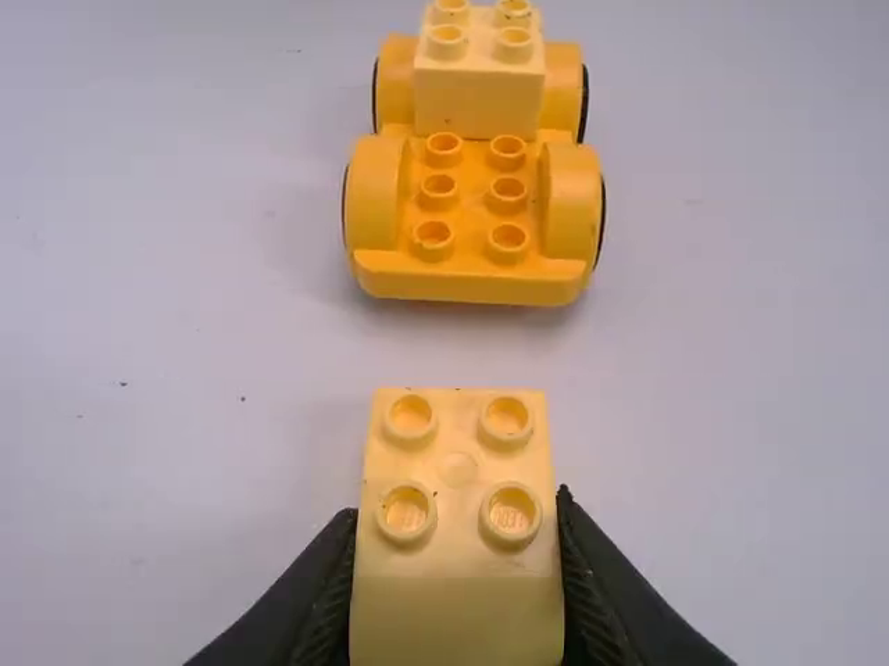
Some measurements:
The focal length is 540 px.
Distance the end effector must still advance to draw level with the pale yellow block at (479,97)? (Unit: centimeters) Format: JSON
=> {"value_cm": 7.7}
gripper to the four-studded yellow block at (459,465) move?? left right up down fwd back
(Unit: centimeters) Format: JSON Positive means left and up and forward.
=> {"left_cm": 0.0, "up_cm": 1.2, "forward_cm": 0.4}
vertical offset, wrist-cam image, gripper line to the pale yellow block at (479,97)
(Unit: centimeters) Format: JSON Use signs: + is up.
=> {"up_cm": 6.7}
